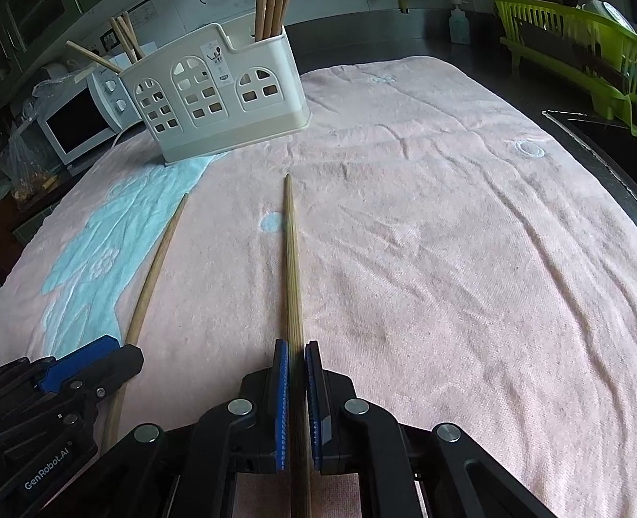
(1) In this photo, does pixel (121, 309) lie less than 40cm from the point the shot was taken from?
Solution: yes
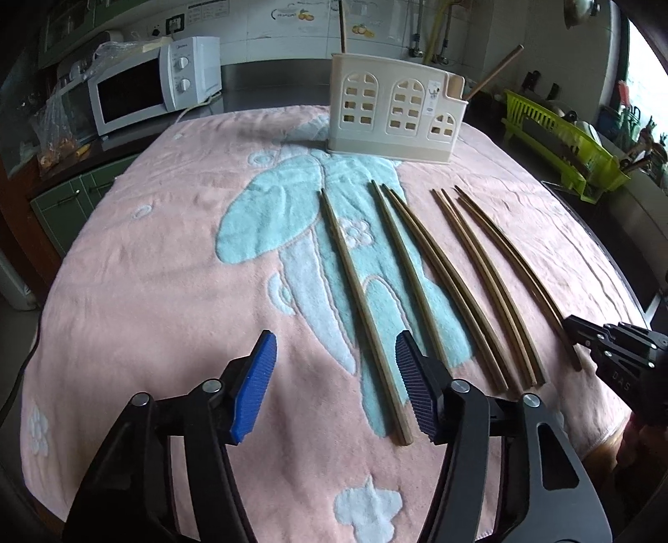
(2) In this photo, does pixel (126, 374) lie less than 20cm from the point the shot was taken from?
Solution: yes
